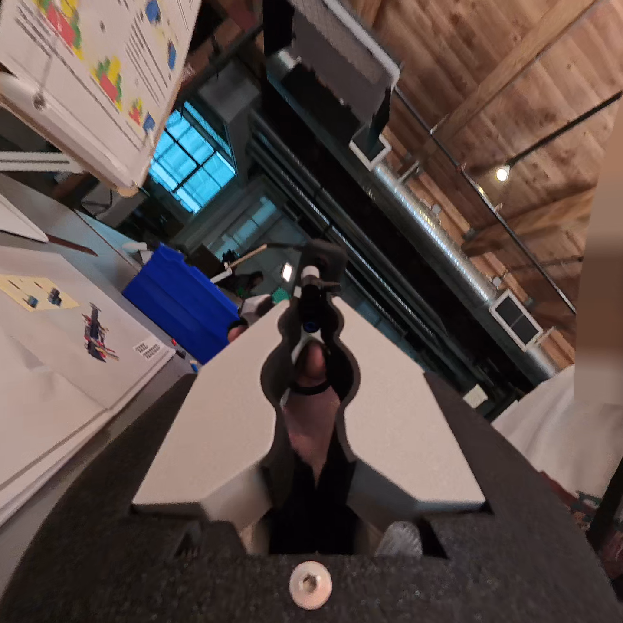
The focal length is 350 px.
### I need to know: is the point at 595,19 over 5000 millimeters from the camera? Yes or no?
No.

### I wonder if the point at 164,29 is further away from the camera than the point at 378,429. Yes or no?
Yes.

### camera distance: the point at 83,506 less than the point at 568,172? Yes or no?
Yes.

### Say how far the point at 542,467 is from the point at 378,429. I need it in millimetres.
373 millimeters.

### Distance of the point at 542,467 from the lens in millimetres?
342 millimeters.

